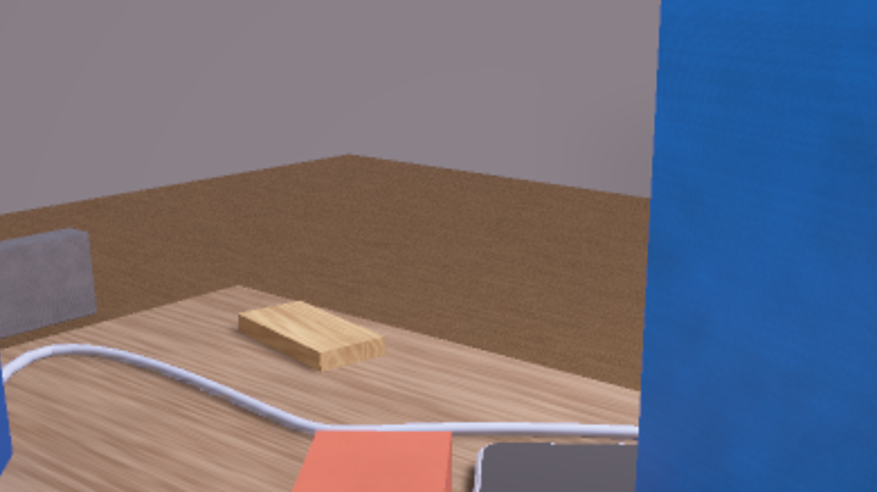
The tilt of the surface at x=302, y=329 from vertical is 89°.
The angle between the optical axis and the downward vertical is 76°.
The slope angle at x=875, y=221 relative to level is 90°.
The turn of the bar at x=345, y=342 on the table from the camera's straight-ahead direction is 38°.
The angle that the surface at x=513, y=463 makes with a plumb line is 90°.
